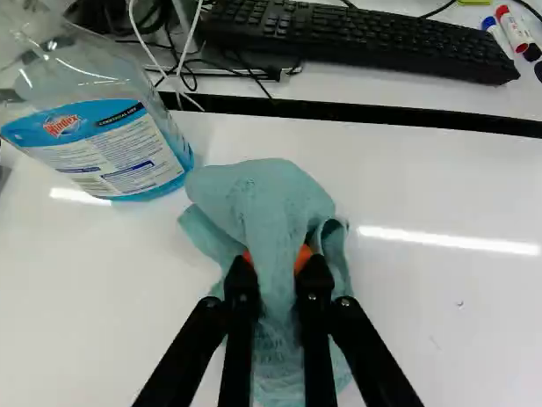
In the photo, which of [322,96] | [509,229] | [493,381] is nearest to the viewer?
[493,381]

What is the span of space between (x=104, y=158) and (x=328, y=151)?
0.737 ft

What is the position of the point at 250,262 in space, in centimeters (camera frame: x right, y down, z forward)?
(-1.2, 3.6, 12.6)

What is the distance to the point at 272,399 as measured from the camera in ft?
0.448

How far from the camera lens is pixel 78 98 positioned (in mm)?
134

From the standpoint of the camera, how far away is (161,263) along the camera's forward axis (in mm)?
211

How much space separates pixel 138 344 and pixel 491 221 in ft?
1.231

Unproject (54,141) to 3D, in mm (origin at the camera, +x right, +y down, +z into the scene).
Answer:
(-151, -43, 148)

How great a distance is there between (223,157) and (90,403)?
0.854 ft

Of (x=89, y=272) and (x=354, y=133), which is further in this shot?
(x=354, y=133)

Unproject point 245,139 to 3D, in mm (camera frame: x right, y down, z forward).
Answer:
(-32, -81, 272)

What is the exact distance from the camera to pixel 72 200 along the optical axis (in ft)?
0.795

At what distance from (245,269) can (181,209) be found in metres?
0.143

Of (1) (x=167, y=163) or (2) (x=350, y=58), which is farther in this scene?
(2) (x=350, y=58)

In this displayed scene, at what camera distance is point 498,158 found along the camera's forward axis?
249mm

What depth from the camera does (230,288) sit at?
0.371ft

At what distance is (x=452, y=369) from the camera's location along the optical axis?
0.164 m

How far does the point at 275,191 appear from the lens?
0.135 m

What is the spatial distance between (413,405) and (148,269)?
0.222m

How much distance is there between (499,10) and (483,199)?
40.7cm

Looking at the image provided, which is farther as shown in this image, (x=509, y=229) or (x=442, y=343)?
(x=509, y=229)

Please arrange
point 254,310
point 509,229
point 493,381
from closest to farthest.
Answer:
point 254,310 → point 493,381 → point 509,229

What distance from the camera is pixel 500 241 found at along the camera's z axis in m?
0.208
